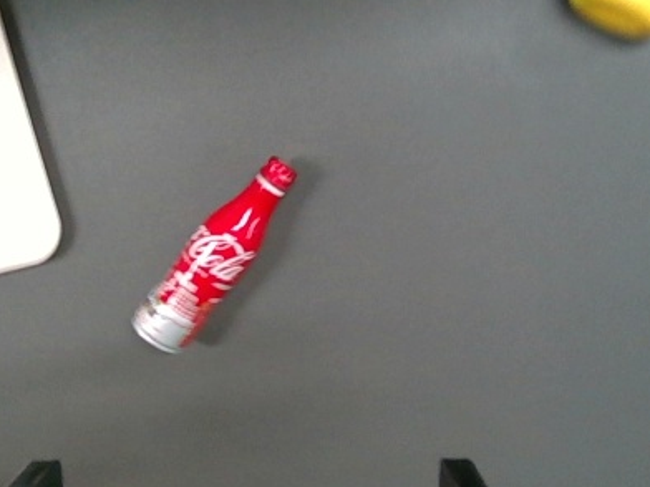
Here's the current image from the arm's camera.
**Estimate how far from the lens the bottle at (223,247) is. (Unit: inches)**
20.3

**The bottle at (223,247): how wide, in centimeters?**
5.2

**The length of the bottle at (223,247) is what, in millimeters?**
188

